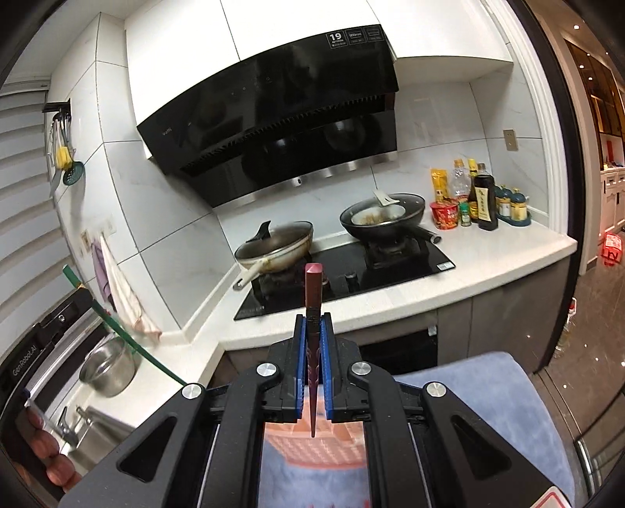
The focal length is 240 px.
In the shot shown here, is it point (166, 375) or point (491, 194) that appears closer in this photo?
point (166, 375)

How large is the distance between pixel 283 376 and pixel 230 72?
82.3cm

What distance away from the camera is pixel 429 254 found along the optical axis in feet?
2.583

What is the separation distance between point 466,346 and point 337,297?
1.643 feet

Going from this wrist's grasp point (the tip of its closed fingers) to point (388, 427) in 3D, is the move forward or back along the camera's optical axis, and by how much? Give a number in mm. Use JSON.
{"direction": "back", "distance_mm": 77}

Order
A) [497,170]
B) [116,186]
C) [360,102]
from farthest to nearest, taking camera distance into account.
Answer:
1. [497,170]
2. [360,102]
3. [116,186]

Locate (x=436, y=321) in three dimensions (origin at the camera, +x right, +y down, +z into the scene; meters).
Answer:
(0.369, 0.179, 0.651)

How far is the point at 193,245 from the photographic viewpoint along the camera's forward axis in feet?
3.076

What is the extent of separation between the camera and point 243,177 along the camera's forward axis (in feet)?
3.214

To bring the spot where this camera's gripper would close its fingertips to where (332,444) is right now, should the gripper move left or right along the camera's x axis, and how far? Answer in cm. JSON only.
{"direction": "right", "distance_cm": 2.5}

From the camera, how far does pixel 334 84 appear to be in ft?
1.978

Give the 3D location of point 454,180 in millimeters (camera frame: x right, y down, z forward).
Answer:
(676, -396, 976)

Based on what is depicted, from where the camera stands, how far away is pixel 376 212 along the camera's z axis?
958mm

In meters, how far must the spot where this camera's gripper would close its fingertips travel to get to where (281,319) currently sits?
0.637

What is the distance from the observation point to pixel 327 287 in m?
0.818

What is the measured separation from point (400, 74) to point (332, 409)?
105.0cm

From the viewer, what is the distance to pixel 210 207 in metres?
1.131

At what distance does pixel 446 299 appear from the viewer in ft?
1.975

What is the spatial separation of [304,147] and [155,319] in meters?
0.880

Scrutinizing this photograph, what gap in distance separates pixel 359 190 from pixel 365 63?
610mm

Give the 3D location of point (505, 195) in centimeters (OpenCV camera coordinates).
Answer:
(85.1, -30.0, 79.6)

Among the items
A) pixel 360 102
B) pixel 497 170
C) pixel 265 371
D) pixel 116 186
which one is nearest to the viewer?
pixel 265 371

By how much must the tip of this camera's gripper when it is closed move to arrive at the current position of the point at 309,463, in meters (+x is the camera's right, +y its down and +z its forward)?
(-0.008, 0.324, 0.194)

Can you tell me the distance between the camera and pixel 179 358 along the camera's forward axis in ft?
2.238

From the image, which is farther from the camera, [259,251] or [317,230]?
[317,230]

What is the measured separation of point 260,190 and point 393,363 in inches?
35.37

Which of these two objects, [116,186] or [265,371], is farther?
[116,186]
